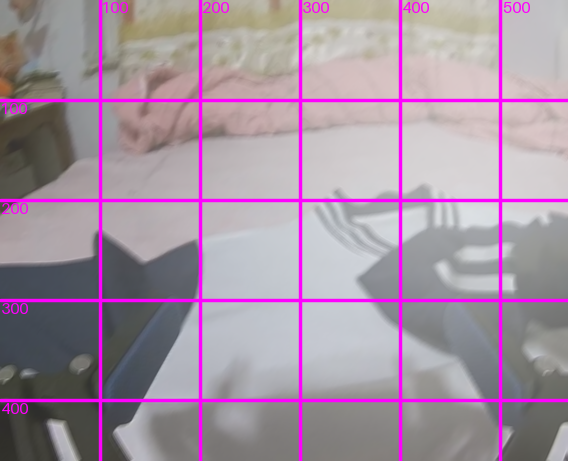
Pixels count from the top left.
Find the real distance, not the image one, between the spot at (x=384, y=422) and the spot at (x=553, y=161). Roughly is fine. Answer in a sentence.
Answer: The estimated distance from the spot at (x=553, y=161) to the spot at (x=384, y=422) is 677mm.
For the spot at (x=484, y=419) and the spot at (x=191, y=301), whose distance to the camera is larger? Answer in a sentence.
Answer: Of the spot at (x=484, y=419) and the spot at (x=191, y=301), the camera is farther from the spot at (x=191, y=301).
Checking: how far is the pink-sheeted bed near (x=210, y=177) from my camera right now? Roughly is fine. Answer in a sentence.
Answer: The depth of the pink-sheeted bed near (x=210, y=177) is 564mm.
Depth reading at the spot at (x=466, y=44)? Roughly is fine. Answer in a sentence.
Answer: The spot at (x=466, y=44) appears at a camera distance of 894mm.
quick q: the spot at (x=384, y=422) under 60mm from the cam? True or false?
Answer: False
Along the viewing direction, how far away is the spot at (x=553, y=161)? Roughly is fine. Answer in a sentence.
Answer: The distance from the camera to the spot at (x=553, y=161) is 484mm.
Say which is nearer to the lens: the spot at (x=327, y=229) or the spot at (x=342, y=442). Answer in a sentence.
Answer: Checking the spot at (x=327, y=229) against the spot at (x=342, y=442), the one with less depth is the spot at (x=342, y=442).
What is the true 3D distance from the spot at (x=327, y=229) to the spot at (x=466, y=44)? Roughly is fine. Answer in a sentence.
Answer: The straight-line distance between the spot at (x=327, y=229) and the spot at (x=466, y=44) is 1104mm.
